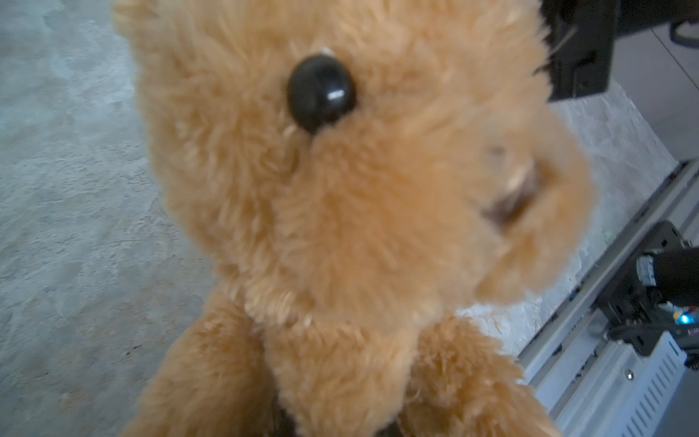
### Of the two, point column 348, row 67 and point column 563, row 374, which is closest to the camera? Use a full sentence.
The nearer to the camera, of point column 348, row 67 and point column 563, row 374, is point column 348, row 67.

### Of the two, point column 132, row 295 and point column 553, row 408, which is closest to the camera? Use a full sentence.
The nearer to the camera, of point column 132, row 295 and point column 553, row 408, is point column 132, row 295.

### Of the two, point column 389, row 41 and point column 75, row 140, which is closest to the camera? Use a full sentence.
The nearer to the camera, of point column 389, row 41 and point column 75, row 140, is point column 389, row 41.

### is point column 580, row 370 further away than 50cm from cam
Nope.

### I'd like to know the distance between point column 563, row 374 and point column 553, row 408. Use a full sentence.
The real-world distance between point column 563, row 374 and point column 553, row 408 is approximately 3.3cm.

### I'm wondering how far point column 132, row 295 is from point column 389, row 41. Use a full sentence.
The distance of point column 389, row 41 from point column 132, row 295 is about 21.4cm.

